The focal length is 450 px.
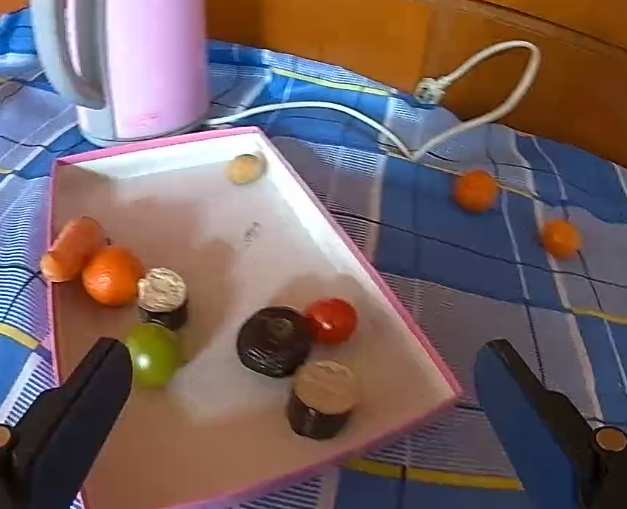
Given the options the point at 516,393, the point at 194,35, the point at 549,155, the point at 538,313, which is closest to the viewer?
the point at 516,393

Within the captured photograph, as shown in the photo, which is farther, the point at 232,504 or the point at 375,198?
the point at 375,198

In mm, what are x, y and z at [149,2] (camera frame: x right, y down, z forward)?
(-139, -210, 320)

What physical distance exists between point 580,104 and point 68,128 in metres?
0.64

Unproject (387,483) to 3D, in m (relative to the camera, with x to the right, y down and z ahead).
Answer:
(0.038, 0.116, 0.206)

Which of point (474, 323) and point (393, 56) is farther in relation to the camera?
point (393, 56)

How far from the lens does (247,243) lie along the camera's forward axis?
0.32 metres

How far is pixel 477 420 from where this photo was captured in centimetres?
23.8

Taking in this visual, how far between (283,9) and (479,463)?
52.5 cm

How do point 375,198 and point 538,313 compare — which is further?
point 375,198

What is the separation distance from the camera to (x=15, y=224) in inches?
11.92

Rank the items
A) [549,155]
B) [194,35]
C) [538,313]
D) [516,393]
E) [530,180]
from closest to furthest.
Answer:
[516,393], [538,313], [194,35], [530,180], [549,155]

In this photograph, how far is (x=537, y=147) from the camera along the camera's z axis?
1.688 ft

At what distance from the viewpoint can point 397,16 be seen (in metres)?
0.49

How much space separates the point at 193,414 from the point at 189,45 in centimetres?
32.1

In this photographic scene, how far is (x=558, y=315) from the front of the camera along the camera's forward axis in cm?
31.8

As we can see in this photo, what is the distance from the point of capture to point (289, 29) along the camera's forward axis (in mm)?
521

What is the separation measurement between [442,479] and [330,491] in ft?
0.19

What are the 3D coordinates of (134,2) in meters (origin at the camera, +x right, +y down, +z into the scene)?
(-0.149, -0.207, 0.312)

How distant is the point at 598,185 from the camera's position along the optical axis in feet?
1.57

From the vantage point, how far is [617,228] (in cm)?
41.9

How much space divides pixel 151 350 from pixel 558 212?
1.331 ft

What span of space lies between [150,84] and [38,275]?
7.93 inches
